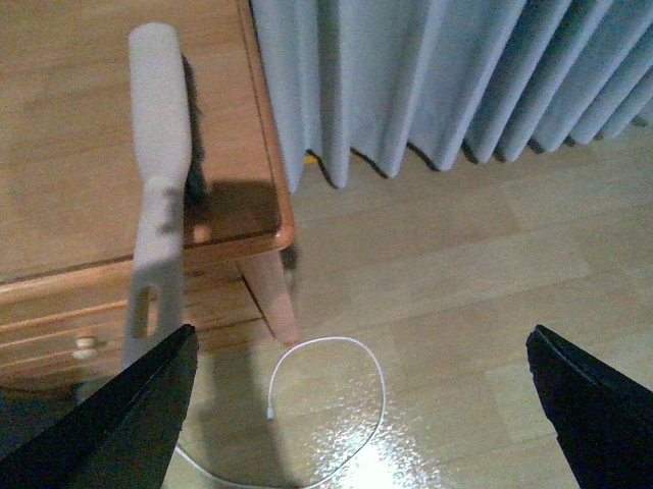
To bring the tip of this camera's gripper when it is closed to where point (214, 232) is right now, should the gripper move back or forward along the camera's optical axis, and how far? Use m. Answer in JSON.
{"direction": "forward", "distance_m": 0.196}

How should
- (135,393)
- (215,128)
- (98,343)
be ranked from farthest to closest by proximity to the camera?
1. (98,343)
2. (215,128)
3. (135,393)

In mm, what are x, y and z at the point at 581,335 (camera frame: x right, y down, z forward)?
(506, 172, 799)

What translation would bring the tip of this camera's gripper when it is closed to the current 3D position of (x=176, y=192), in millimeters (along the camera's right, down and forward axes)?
(-105, -60, 163)

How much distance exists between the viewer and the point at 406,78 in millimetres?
684

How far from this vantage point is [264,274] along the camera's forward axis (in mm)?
375

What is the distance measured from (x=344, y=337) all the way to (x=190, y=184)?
54.9 centimetres

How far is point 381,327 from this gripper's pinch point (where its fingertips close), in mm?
725

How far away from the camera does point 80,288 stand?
0.957 feet

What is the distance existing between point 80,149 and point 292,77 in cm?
41.6

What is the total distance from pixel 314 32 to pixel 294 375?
592mm

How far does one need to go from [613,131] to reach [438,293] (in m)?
0.604

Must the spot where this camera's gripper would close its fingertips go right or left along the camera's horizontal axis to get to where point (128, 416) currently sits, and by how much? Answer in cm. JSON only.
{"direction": "left", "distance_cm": 4.3}

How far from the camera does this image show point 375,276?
2.808ft

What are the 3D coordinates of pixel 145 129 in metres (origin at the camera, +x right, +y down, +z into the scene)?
(-0.128, -0.085, 0.287)

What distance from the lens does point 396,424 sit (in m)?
0.727

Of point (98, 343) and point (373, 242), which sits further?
point (373, 242)

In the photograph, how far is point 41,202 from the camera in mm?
311

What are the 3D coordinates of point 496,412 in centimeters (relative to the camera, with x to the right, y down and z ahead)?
(30.8, 29.6, 73.0)

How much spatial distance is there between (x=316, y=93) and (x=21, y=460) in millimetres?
746

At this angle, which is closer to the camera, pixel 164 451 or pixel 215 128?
pixel 164 451

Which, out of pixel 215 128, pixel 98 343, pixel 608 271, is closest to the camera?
pixel 215 128

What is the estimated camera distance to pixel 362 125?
0.836 metres

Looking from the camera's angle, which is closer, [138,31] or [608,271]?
[138,31]

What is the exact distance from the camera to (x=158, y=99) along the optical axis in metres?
0.299

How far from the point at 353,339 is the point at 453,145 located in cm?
46.0

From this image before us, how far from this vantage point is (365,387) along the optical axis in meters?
0.751
